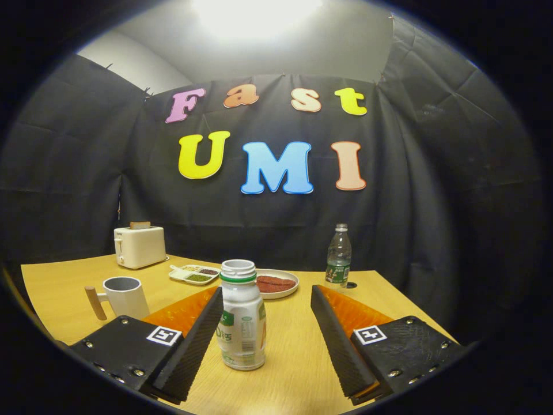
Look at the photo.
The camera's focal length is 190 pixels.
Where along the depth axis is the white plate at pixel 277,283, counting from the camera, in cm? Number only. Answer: 50.3
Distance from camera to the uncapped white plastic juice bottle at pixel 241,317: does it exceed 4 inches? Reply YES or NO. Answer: YES
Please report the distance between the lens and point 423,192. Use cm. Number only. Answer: 66.5
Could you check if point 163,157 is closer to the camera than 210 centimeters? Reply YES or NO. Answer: YES
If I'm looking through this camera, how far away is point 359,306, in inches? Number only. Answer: 3.9
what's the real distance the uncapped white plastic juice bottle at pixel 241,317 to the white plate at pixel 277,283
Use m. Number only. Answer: 0.377
